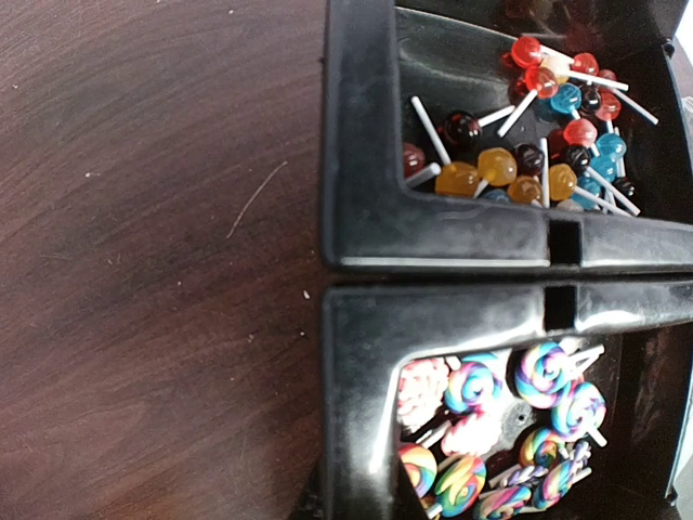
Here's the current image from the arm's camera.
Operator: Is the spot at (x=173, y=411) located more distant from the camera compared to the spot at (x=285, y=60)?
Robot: No
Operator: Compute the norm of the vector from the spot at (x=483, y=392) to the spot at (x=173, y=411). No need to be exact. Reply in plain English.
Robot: Best guess: 6 inches.
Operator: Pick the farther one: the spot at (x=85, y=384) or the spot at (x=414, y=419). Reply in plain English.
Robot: It's the spot at (x=85, y=384).
